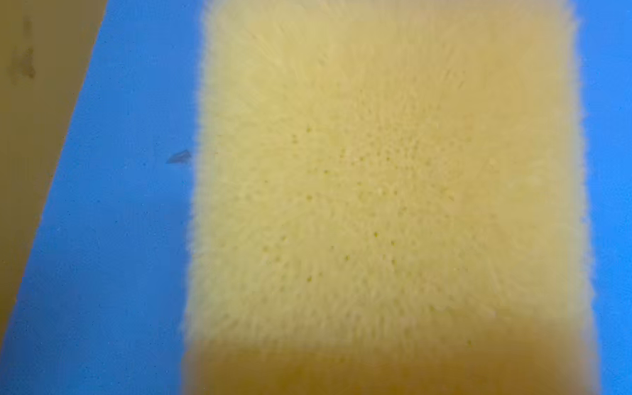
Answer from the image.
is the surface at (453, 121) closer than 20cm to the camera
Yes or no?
yes

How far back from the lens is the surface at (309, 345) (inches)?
3.1in

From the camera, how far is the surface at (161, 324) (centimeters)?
12.7cm

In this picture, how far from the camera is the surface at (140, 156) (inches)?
5.6in

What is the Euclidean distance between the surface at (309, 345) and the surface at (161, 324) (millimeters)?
59mm

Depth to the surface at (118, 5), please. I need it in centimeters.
16.3cm

